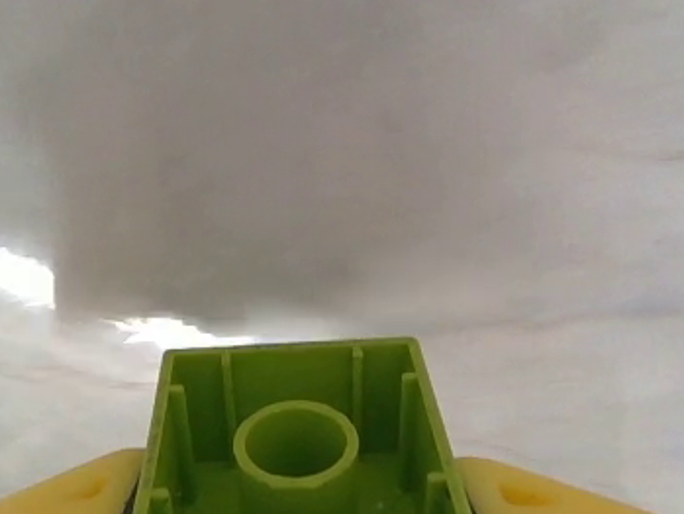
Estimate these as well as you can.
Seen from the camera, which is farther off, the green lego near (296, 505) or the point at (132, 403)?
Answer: I'd go with the point at (132, 403).
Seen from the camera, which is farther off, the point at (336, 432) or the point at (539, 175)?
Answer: I'd go with the point at (539, 175).
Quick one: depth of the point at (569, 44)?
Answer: I'd say 108 millimeters.
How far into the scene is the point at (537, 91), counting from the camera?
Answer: 110 millimeters, roughly.
